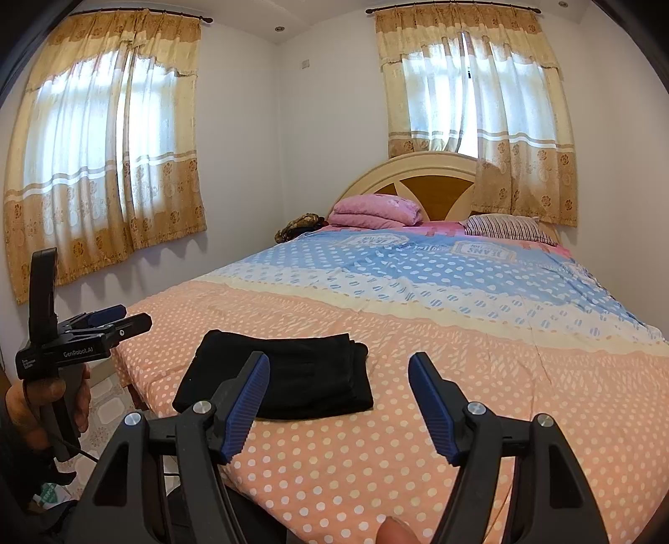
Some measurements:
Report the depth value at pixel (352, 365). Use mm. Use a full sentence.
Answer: The estimated depth of pixel (352, 365) from the camera is 350 millimetres.
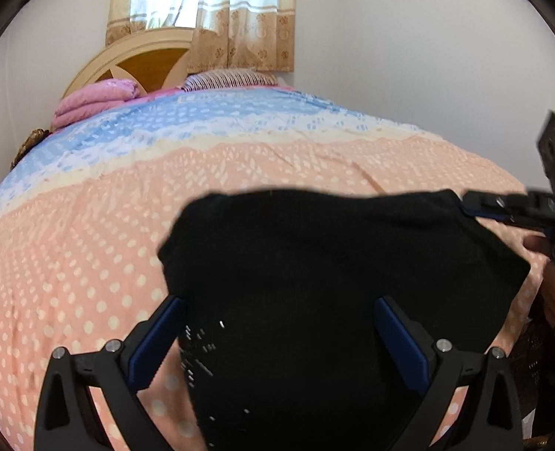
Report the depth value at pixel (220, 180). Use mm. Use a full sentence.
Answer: The estimated depth of pixel (220, 180) from the camera is 259 millimetres.
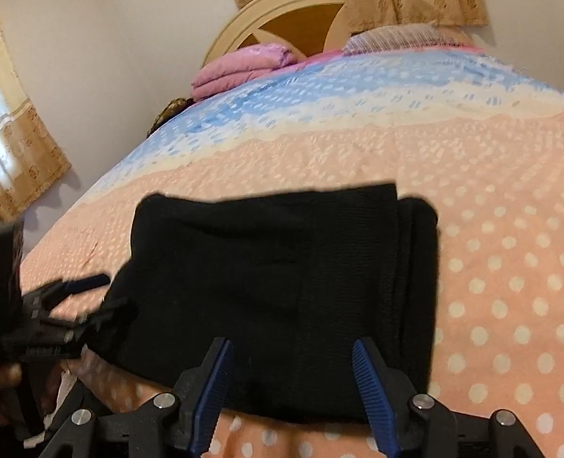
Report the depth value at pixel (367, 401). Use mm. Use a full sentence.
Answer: The estimated depth of pixel (367, 401) from the camera is 84 millimetres.
